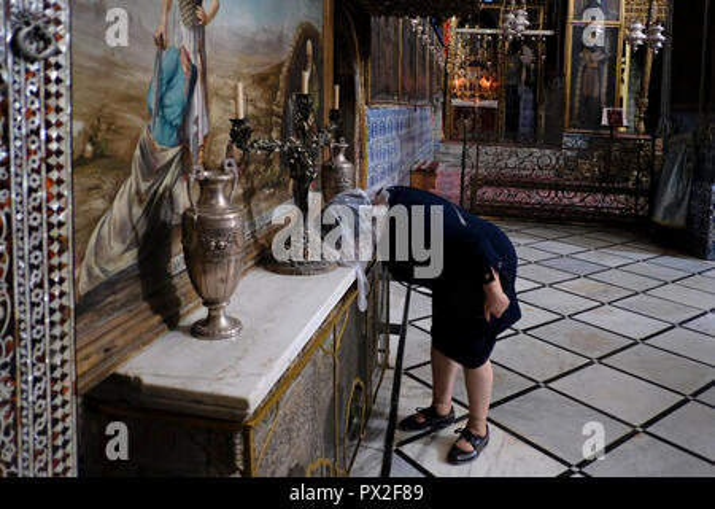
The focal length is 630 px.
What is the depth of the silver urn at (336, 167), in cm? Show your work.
Endpoints: (342, 139), (327, 202)
Real span ≈ 35.7 cm
Span in the image = √((342 - 327)² + (202 - 139)²) = 65 px
Depth = focal length · real span / span in the image = 630 · 35.7 / 65 = 346.0 cm
